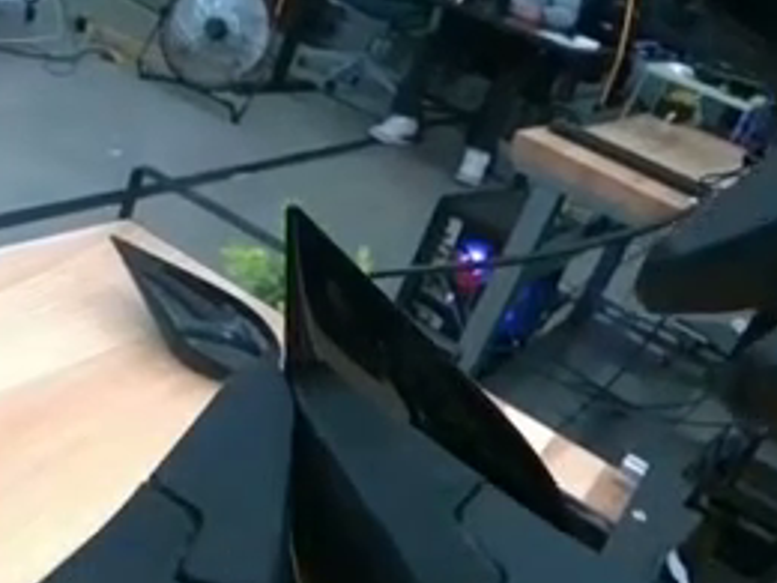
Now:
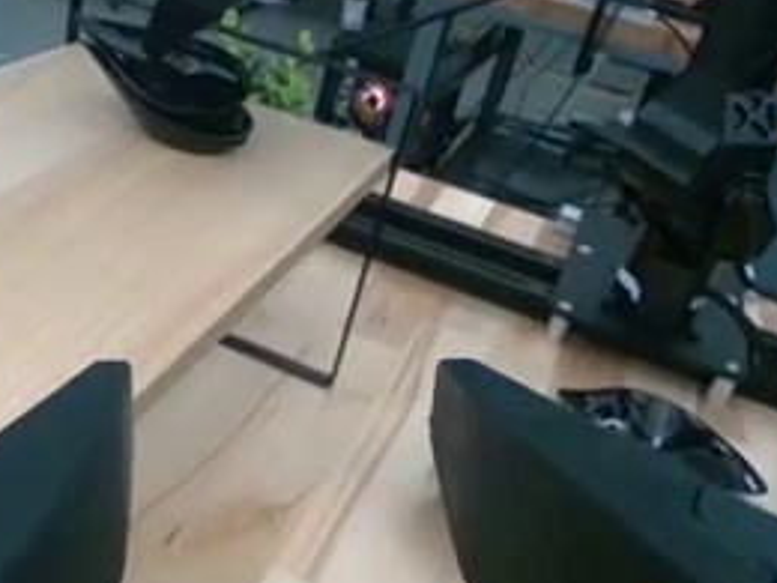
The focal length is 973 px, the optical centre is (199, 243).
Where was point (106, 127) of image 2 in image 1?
[132, 329]
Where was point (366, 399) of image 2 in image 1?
out of view
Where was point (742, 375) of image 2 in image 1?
out of view
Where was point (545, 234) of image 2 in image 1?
[603, 482]
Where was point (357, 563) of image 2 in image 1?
out of view
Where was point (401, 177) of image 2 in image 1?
hidden
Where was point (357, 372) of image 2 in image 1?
out of view
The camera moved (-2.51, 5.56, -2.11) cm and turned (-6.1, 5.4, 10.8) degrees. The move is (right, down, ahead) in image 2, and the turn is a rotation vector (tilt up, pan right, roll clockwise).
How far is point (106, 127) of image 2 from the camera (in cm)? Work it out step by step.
In image 1: (132, 329)
Lens distortion: small
Without the rotation = (132, 329) rotated by (6.1, -5.4, -10.8) degrees = (48, 246)
Shift in y = 246 - 127 = 119 px
Pixels from centre = 246 - 243 = 3 px
Depth = (focal length · move down - pixels from centre · move ahead) / shift = (973 · 5.56 - 3 · (-2.11)) / 119 = (5409.88 - (-6.33)) / 119 = 5416.21 / 119 = 45.5 cm
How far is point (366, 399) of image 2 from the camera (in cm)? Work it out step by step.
In image 1: out of view, so can't triangulate
Depth by eye ≈ 56.7 cm
